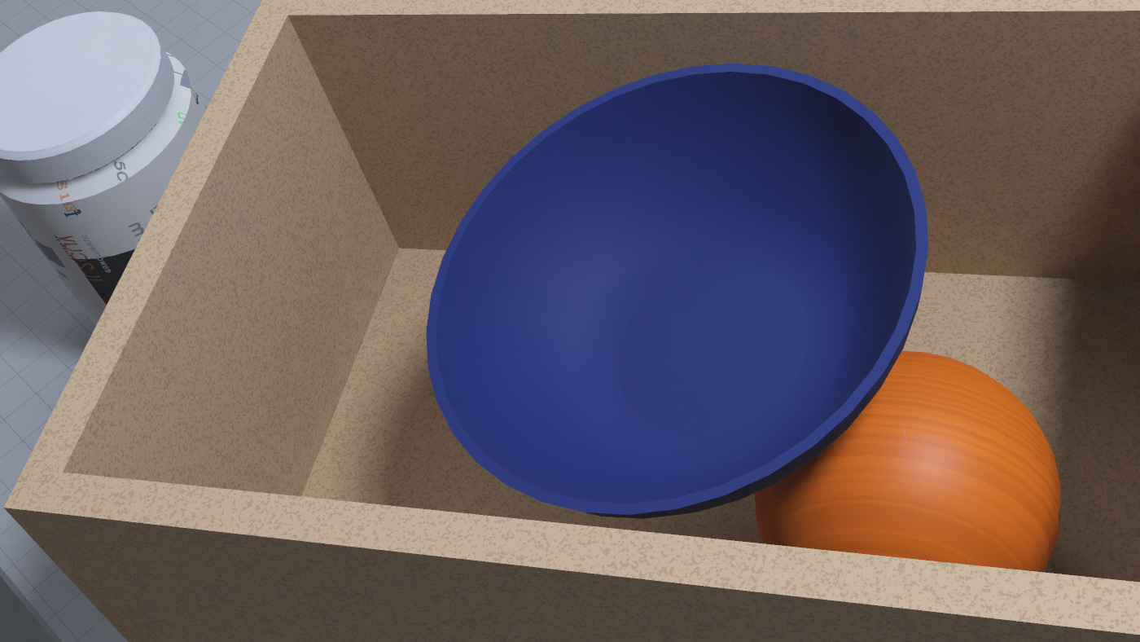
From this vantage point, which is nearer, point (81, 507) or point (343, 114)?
point (81, 507)

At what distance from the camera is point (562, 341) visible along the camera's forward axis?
1.589 feet

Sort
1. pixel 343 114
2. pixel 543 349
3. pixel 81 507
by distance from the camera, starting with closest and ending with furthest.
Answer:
pixel 81 507 < pixel 543 349 < pixel 343 114

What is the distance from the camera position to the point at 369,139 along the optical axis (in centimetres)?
58.0

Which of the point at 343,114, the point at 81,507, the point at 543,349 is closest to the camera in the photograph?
the point at 81,507

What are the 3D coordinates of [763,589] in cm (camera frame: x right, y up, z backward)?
(4.3, -6.0, -37.1)

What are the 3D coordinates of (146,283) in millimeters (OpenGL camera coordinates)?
(-121, 11, -477)

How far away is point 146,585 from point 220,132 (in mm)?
141

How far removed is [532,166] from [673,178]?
0.138 ft

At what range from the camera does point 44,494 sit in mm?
437

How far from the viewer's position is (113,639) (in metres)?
0.551

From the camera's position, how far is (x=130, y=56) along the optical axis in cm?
55.4

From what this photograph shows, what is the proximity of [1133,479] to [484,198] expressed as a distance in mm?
210

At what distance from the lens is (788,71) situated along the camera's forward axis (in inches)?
18.09

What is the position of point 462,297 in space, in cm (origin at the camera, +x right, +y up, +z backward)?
(-3.0, 0.7, -47.3)

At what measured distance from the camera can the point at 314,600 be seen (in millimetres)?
436

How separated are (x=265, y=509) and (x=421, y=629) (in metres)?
0.053

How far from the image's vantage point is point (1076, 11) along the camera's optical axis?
458 mm

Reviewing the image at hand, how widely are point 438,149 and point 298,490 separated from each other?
4.94 inches

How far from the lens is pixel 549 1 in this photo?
51.3 centimetres

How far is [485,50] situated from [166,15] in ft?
0.924

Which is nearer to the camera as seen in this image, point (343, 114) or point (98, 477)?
point (98, 477)
